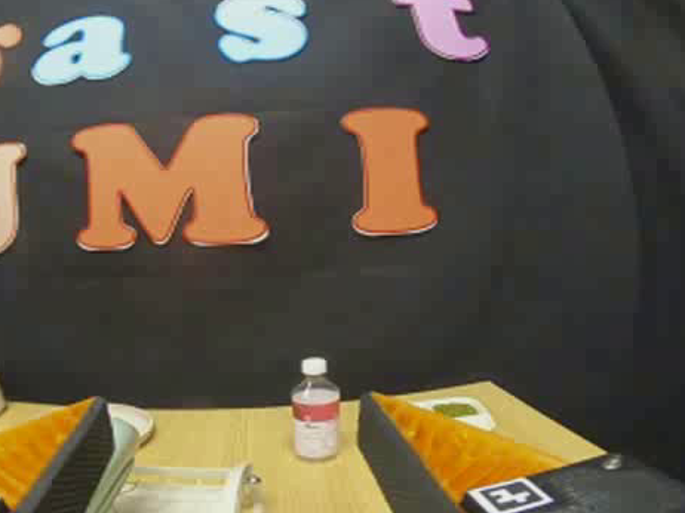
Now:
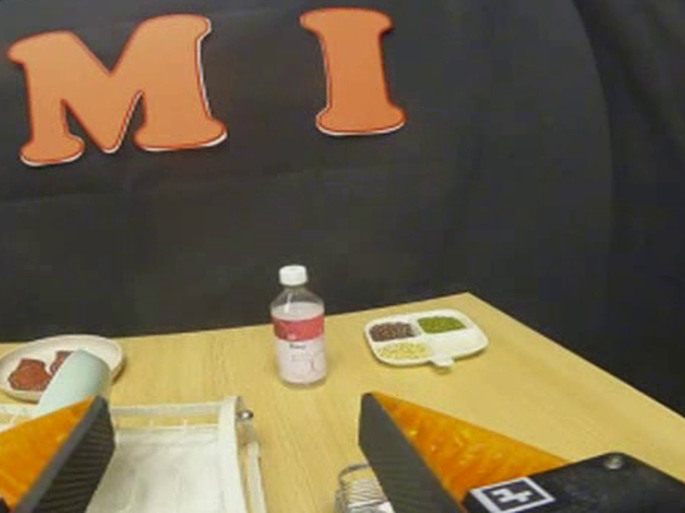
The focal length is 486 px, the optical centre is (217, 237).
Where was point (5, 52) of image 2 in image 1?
[68, 140]
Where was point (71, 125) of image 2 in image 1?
[126, 215]
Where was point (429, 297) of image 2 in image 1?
[449, 385]
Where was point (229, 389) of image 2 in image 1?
[243, 459]
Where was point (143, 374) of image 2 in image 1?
[168, 442]
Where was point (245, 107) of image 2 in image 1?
[287, 206]
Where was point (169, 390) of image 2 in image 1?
[190, 458]
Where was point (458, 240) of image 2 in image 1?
[483, 334]
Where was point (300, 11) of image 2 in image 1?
[341, 111]
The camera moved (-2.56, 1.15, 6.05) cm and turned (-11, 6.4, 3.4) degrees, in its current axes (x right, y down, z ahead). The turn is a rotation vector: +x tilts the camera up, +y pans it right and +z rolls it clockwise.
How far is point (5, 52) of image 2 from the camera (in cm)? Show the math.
In image 1: (68, 140)
Lens distortion: too large to triangulate
Depth by eye ≈ 72.3 cm
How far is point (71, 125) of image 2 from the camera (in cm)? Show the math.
In image 1: (126, 215)
Lens distortion: too large to triangulate
Depth by eye ≈ 75.5 cm
